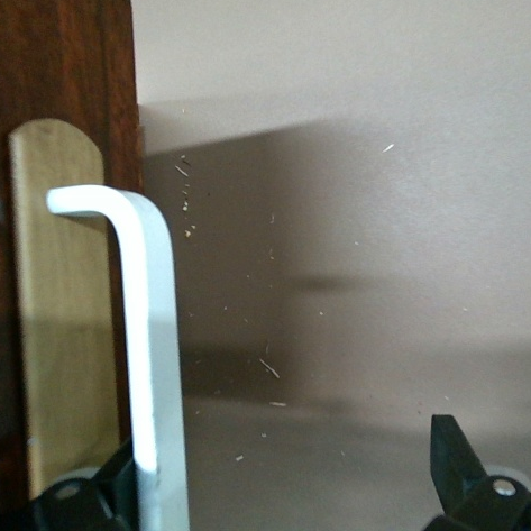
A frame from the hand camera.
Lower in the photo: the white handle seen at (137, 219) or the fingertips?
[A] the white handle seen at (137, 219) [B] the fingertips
B
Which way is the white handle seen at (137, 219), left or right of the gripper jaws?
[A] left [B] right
A
